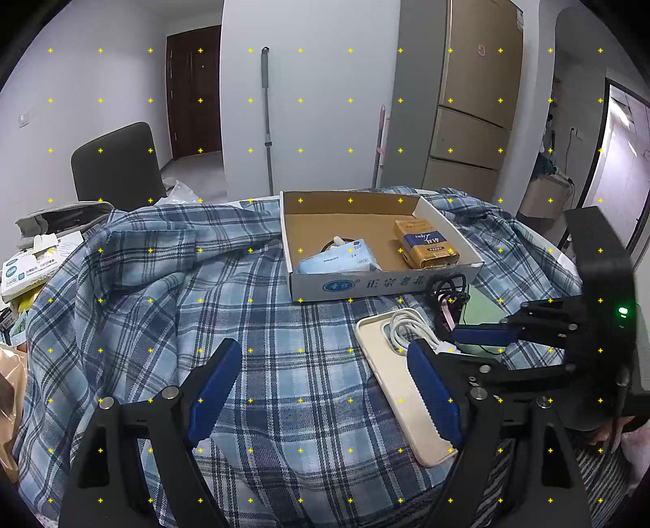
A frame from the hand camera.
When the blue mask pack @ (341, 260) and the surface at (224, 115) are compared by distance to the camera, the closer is the blue mask pack @ (341, 260).
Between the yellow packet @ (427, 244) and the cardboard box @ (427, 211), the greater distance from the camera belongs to the cardboard box.
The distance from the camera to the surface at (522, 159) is 110.1 cm.
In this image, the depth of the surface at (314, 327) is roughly 23.3 cm.
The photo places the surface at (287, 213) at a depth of 37.5 cm.
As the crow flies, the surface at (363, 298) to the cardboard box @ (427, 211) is 21.7 cm.
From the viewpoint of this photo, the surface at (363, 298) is 26.7 cm away.
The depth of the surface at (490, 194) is 115.4 cm.
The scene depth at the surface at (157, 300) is 20.3 cm.
